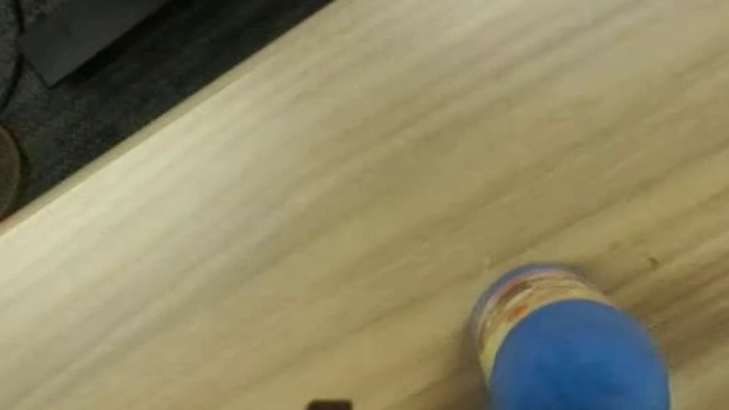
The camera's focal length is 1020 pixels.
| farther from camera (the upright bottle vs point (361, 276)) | point (361, 276) |
